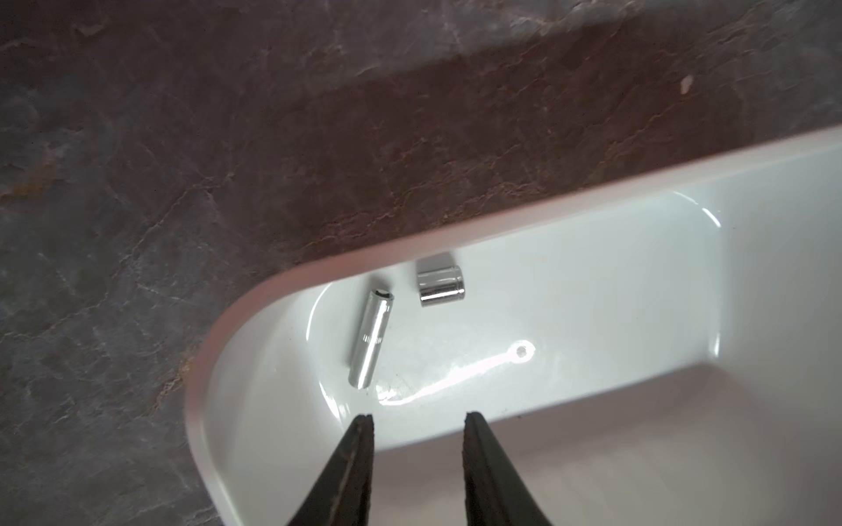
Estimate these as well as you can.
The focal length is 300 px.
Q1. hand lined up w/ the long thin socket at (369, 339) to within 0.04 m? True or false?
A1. True.

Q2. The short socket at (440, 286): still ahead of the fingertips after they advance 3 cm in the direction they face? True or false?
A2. True.

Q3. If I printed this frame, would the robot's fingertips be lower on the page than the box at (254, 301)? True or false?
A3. True.

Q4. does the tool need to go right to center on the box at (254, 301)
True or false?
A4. False.

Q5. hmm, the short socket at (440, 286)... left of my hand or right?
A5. right

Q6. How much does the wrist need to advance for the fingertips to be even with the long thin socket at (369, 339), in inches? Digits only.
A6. 2.0

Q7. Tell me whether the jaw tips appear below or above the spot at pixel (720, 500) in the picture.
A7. Above.

